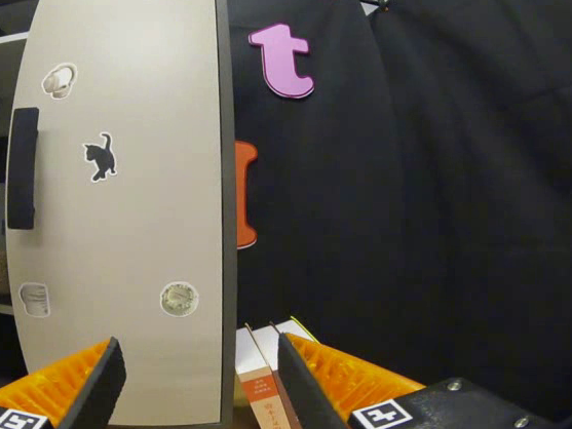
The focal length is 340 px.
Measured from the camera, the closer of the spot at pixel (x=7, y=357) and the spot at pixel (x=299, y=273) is the spot at pixel (x=7, y=357).
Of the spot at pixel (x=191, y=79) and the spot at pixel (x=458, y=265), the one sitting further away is the spot at pixel (x=458, y=265).
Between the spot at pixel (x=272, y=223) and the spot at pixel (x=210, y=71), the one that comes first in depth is the spot at pixel (x=210, y=71).
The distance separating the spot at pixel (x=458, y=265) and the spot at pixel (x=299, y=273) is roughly 43.9 cm.
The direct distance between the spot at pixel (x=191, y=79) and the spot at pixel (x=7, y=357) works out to 64.3 cm.
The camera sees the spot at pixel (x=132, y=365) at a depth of 31.6 cm.
